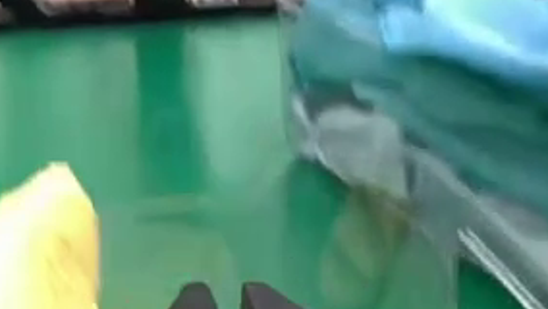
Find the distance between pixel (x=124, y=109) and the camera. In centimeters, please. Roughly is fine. about 51 centimeters
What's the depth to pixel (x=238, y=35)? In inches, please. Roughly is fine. about 27 inches
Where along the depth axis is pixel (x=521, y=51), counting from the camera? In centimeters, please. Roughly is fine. about 28 centimeters
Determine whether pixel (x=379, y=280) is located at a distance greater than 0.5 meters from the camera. no
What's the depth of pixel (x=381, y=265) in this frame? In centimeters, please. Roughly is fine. about 34 centimeters
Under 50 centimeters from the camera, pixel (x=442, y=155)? yes
